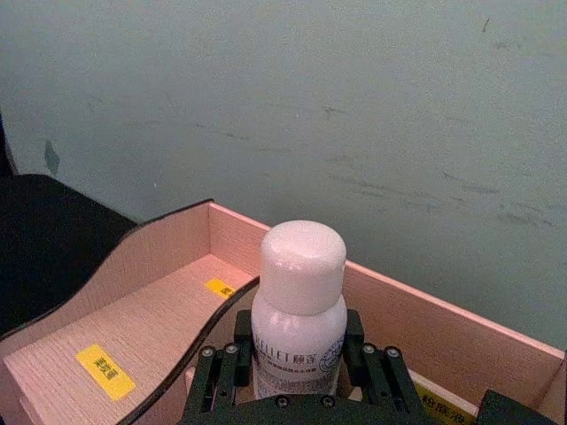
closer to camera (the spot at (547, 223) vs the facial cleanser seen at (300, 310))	The facial cleanser seen at (300, 310).
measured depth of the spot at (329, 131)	0.313 meters.
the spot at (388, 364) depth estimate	0.135 meters.
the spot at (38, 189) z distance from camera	0.663 meters.
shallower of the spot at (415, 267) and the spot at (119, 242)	The spot at (119, 242).
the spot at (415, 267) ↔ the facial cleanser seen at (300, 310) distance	0.207 meters.
